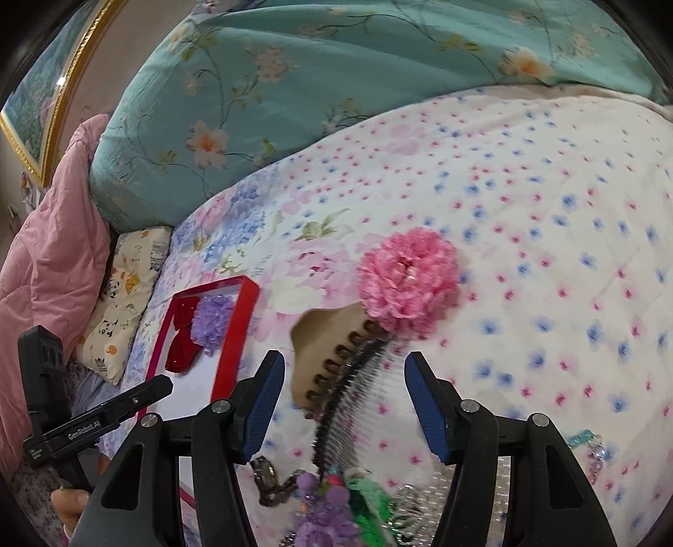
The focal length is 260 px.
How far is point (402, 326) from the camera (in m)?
0.196
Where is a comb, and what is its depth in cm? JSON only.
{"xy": [348, 399], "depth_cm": 19.5}
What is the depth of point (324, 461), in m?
0.172
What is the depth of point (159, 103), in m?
0.296
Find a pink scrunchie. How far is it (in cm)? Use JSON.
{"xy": [408, 277], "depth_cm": 18.9}
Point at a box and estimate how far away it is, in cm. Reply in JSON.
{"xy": [222, 358], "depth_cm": 25.0}
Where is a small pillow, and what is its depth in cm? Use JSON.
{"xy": [122, 294], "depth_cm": 53.2}
